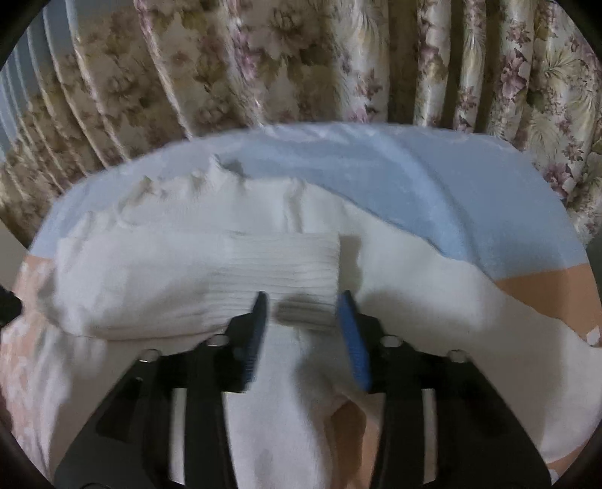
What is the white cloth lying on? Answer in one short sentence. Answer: The white cloth is lying on a surface with a blue and orange-brown covering.
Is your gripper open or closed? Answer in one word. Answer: Open
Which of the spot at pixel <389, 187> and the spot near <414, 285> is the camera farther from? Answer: the spot at pixel <389, 187>
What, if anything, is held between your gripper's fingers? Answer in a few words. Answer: Nothing is held.
